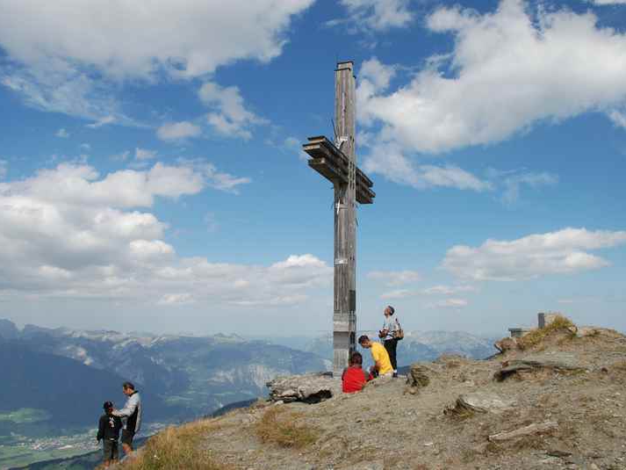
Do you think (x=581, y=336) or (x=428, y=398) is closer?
(x=428, y=398)

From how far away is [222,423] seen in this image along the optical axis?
44.7 feet

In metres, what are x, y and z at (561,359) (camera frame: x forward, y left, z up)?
(11.67, -5.76, -2.89)

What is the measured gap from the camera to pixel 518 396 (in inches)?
398

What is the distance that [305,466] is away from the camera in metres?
9.02

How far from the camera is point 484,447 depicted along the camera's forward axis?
7984mm

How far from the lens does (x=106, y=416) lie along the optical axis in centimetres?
1466

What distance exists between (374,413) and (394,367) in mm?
6548

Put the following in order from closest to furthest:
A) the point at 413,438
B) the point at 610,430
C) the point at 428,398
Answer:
1. the point at 610,430
2. the point at 413,438
3. the point at 428,398

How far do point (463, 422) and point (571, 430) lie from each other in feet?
6.26

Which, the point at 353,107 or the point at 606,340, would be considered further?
the point at 353,107

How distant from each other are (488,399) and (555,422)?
1665 mm

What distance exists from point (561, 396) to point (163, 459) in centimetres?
813

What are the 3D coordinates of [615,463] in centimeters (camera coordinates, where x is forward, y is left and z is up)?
(677, -406, -307)

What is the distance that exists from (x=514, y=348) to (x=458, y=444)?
7540 mm

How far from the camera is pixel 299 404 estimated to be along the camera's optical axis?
45.9ft

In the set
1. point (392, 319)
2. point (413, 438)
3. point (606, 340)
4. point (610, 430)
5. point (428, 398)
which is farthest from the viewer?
point (392, 319)

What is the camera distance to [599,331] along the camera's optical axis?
1467cm

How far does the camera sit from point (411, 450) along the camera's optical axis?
8598 millimetres

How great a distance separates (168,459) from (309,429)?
3039 millimetres

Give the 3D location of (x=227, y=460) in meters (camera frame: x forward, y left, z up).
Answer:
(10.12, 1.73, -4.58)

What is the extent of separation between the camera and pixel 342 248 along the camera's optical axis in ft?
55.0
